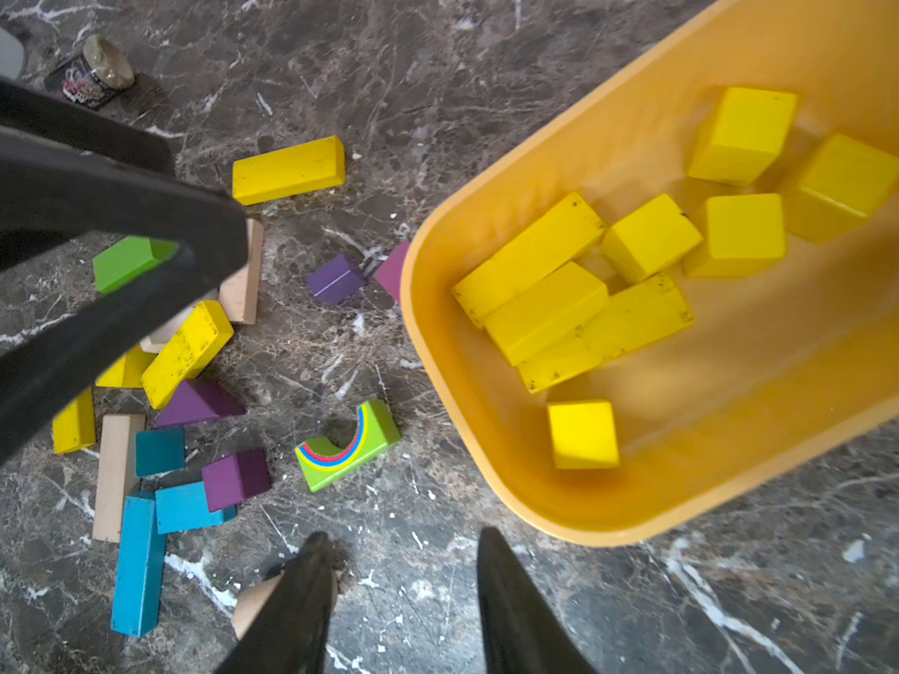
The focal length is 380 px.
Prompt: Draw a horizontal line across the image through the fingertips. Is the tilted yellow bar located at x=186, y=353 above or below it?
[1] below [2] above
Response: [2] above

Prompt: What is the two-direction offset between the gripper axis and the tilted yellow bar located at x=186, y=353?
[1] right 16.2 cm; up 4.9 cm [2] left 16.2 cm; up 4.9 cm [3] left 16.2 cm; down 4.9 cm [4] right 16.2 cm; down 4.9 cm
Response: [3] left 16.2 cm; down 4.9 cm

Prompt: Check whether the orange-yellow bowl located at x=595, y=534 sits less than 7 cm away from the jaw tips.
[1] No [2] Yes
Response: [1] No

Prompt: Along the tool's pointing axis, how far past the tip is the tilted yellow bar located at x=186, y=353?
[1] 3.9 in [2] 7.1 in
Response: [2] 7.1 in

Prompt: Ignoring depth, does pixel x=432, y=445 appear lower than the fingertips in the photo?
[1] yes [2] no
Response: [2] no

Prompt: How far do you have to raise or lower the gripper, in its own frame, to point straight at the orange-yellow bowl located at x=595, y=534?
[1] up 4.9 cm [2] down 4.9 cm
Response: [2] down 4.9 cm

